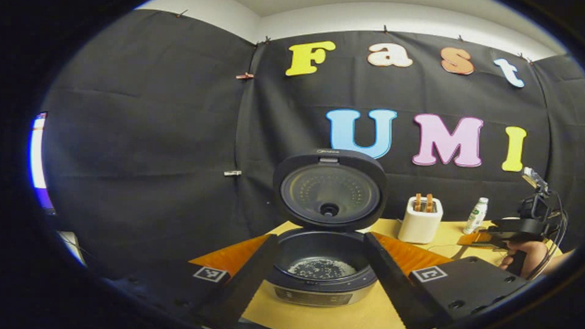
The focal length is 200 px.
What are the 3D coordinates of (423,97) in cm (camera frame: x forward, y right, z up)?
(72.1, 61.6, 37.0)

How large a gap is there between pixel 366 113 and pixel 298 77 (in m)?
0.434

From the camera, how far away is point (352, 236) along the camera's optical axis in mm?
430

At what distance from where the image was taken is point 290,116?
989 mm

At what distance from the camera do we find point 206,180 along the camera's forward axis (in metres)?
0.998

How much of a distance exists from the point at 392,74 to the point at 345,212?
810mm

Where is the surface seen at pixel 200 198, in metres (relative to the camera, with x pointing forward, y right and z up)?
(0.970, -0.512, -0.209)

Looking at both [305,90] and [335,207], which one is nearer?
[335,207]

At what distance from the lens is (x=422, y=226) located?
1.708 feet

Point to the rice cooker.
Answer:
[321,278]

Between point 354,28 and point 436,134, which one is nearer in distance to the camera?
point 436,134

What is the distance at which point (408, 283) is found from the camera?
0.064 m

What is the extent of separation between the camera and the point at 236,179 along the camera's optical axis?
116.0 centimetres

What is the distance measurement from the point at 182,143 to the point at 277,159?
517mm

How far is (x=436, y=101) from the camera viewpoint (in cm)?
69.0

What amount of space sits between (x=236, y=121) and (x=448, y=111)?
45.68 inches

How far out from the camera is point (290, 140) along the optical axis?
38.65 inches

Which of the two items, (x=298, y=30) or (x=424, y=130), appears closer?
(x=424, y=130)
